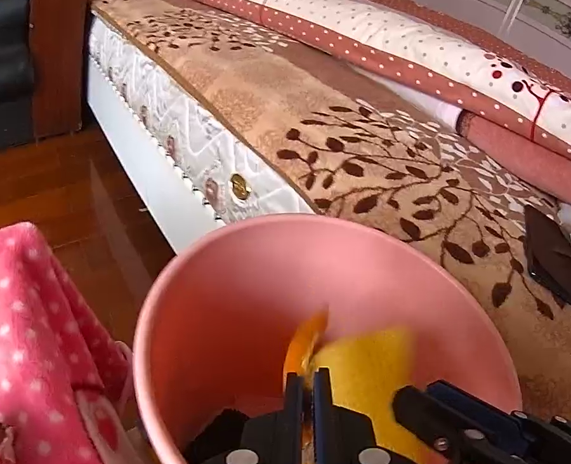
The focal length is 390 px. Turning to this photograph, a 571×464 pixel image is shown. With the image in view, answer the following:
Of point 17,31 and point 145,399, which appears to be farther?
point 17,31

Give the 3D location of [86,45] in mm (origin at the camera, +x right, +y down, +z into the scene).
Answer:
(-665, -644, 1083)

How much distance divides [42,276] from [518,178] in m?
0.57

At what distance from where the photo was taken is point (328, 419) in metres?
0.09

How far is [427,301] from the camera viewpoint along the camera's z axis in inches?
10.85

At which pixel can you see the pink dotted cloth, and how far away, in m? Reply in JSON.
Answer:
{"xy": [6, 308], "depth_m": 0.187}

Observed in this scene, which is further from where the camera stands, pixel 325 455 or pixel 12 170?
pixel 12 170

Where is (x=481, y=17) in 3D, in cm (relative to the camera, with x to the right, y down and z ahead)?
(130.9, -154.3, 217.4)

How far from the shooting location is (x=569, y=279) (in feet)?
1.06

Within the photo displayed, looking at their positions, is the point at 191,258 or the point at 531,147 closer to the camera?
the point at 191,258

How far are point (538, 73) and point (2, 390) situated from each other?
4.894 feet

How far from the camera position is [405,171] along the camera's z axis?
0.41m

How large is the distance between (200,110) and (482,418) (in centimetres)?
55.3

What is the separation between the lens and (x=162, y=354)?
0.19 metres

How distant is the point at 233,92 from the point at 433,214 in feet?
1.03

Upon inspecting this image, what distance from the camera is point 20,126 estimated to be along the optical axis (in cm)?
106.3

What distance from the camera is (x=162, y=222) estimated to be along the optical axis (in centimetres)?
82.3

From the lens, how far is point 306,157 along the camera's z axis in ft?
1.37
